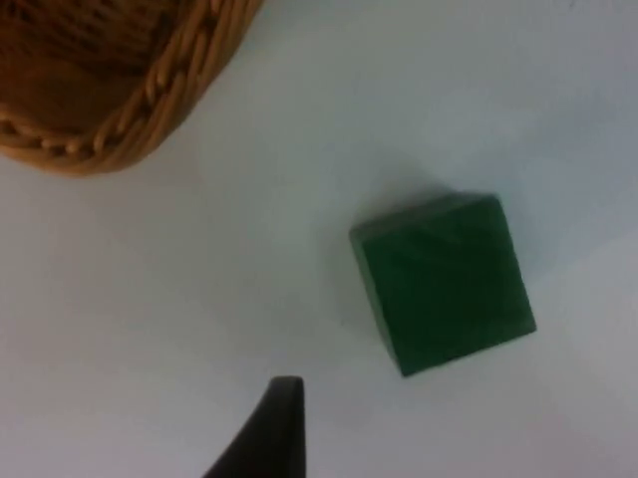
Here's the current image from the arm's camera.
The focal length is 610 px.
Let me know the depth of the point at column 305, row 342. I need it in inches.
10.0 in.

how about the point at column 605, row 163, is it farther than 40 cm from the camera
No.

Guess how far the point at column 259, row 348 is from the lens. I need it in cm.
25.2 cm.

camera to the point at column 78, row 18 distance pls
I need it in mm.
225 mm.

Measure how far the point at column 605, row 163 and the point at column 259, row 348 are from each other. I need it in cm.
16.0 cm.

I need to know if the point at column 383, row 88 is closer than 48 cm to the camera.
Yes.

